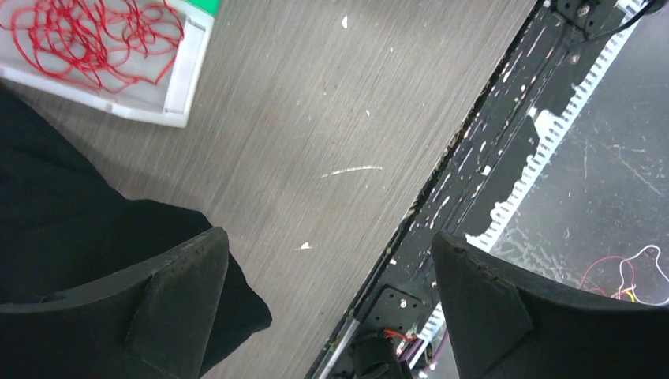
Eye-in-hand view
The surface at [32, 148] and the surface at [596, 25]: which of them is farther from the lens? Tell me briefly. The surface at [596, 25], by depth.
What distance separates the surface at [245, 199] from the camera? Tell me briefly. 43.1 centimeters.
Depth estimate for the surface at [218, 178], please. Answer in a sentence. That's 42.1 centimeters.
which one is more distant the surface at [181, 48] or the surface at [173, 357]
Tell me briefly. The surface at [181, 48], by depth.
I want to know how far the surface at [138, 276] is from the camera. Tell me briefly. Looks like 8.9 centimeters.
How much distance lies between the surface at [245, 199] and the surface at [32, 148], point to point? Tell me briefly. Estimated: 22.2 centimeters.
